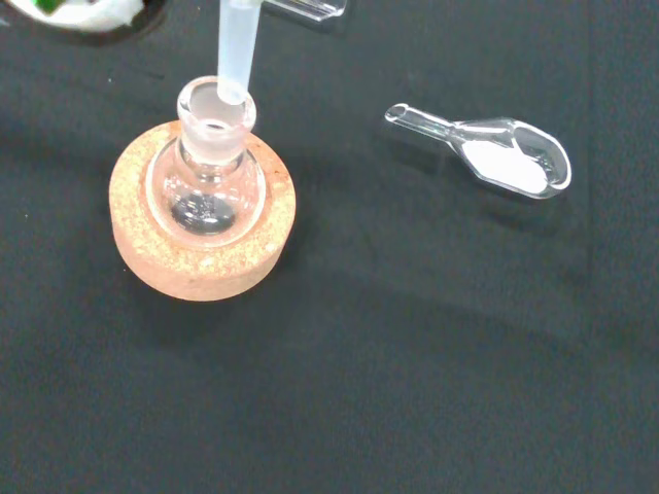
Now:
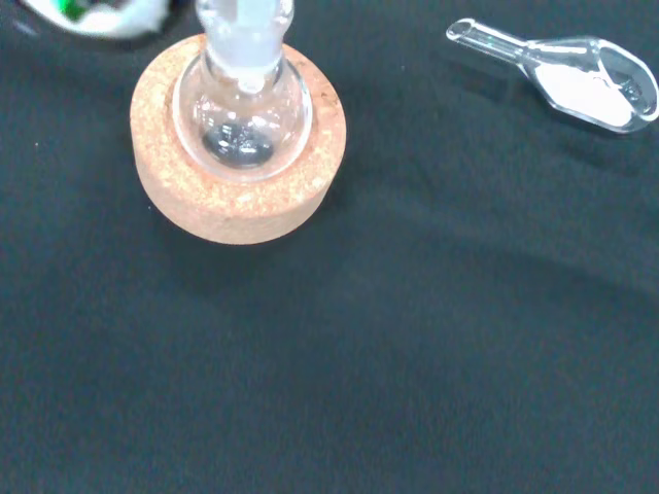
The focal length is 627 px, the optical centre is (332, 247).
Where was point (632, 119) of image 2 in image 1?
[547, 188]
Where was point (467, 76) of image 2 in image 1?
[404, 152]
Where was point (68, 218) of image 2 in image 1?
[52, 281]
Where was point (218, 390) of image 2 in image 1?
[183, 431]
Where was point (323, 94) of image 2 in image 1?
[276, 171]
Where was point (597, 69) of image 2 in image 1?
[512, 146]
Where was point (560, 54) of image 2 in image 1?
[481, 133]
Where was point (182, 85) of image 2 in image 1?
[155, 167]
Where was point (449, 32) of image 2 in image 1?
[387, 115]
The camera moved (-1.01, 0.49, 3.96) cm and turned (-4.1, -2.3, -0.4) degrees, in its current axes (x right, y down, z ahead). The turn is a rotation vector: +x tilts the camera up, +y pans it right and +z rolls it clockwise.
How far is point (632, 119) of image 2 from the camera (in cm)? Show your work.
In image 1: (547, 188)
Lens distortion: small
With the camera's turn undone = (547, 188) rotated by (4.1, 2.3, 0.4) degrees = (578, 143)
Shift in x = 578 - 632 = -54 px
Pixels from centre = 578 - 332 = 246 px
Depth = (focal length * move right - pixels from centre * move ahead) / shift = (627 * (-1.01) - 246 * 3.96) / (-54) = (-633.27 - 974.16) / (-54) = -1607.43 / (-54) = 29.8 cm
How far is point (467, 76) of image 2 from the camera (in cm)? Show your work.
In image 1: (404, 152)
Lens distortion: small
With the camera's turn undone = (404, 152) rotated by (4.1, 2.3, 0.4) degrees = (432, 105)
Shift in x = 432 - 467 = -35 px
Pixels from centre = 432 - 332 = 100 px
Depth = (focal length * move right - pixels from centre * move ahead) / shift = (627 * (-1.01) - 100 * 3.96) / (-35) = (-633.27 - 396) / (-35) = -1029.27 / (-35) = 29.4 cm
